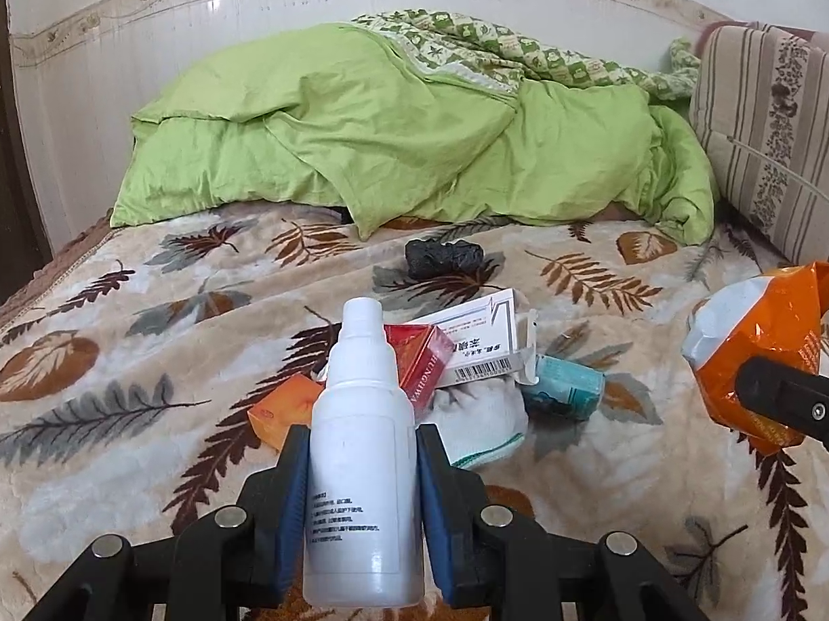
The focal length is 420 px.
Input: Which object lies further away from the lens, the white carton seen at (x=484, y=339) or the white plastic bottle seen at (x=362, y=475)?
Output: white carton
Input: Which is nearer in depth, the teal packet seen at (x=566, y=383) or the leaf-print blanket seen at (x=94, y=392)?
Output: teal packet
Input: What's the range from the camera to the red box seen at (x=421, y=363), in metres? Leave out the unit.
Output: 0.227
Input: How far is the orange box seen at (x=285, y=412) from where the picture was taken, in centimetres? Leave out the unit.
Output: 24.6
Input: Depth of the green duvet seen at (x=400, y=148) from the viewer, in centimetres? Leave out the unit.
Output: 53.2
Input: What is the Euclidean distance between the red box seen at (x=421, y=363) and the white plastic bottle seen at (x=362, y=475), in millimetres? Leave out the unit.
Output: 137
